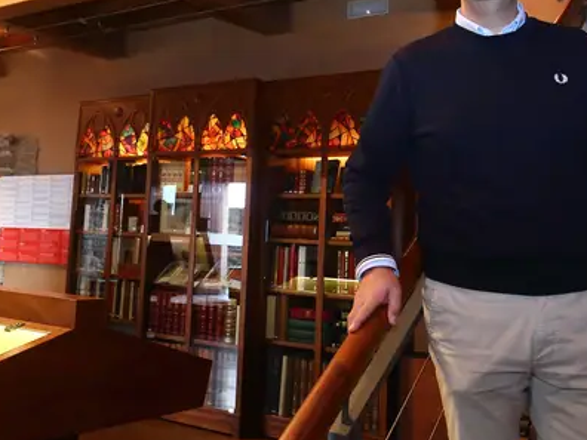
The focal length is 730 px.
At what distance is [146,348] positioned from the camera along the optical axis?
2.45m

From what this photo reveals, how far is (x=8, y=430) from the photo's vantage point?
2024 millimetres

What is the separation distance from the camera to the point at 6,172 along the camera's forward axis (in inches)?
264

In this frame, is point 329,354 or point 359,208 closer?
point 359,208

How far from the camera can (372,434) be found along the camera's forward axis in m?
4.69

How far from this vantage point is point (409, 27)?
4.94 metres

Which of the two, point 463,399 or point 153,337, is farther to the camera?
point 153,337

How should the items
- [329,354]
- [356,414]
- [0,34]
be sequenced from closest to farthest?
[356,414]
[329,354]
[0,34]

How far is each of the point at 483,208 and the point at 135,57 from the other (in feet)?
17.3

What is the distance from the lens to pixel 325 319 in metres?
4.84

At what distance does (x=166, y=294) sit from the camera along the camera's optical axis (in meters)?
5.49

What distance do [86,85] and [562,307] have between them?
18.5 feet

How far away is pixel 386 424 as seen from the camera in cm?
463

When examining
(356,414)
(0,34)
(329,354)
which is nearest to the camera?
(356,414)

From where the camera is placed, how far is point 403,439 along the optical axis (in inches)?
178

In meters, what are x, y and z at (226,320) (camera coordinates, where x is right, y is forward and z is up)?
(-0.49, 5.21, -0.70)

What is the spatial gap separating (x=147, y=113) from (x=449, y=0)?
239cm

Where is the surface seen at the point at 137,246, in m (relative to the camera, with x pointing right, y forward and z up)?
(-1.26, 5.78, -0.21)

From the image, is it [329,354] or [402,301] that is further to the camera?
[329,354]

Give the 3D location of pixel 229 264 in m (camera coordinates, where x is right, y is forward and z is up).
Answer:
(-0.47, 5.20, -0.31)

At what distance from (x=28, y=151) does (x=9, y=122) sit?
1.56 ft

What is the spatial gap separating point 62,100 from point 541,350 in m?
5.86

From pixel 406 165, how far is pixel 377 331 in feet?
1.15
